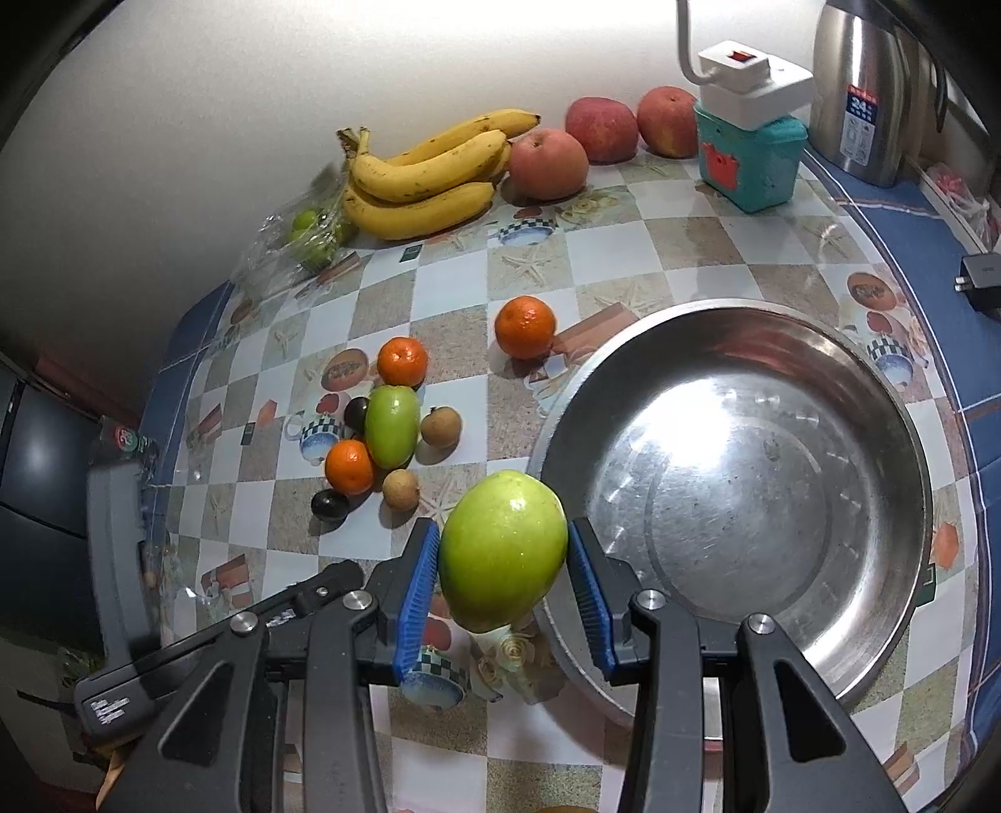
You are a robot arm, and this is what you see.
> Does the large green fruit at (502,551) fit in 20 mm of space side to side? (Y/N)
N.
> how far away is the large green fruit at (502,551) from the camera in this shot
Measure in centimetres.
Approx. 10.4 cm.
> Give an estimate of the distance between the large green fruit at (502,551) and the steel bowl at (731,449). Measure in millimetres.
Approx. 156 mm.
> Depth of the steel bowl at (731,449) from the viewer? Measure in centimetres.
Approx. 18.7 cm.
